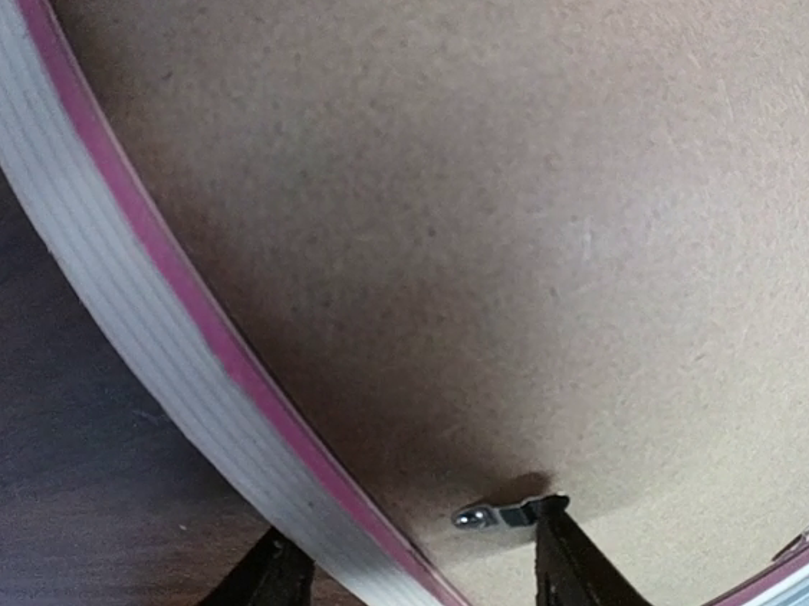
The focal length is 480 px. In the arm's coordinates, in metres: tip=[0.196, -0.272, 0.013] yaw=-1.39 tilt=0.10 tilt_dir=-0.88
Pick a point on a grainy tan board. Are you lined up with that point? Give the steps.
Grainy tan board: at (518, 187)
Going straight down, the gripper lands at: (425, 532)
Offset right in the picture ~ 0.012 m
Offset up in the picture ~ 0.072 m
Picture right, in the arm's axes = (cos(yaw), sin(yaw)) = (cos(-1.39), sin(-1.39)) = (0.180, -0.984)
Picture up, in the arm's axes = (-sin(yaw), cos(yaw)) = (0.984, 0.180)
Move = offset right * picture right + offset up * picture up = 0.012 * (0.180, -0.984) + 0.072 * (0.984, 0.180) = (0.073, 0.001) m
New position = tip + move = (0.196, -0.272) + (0.073, 0.001) = (0.269, -0.271) m
Distance to move = sqrt(0.073**2 + 0.001**2) = 0.073 m
Lined up (within 0.02 m)? 0.073 >= 0.02, so no
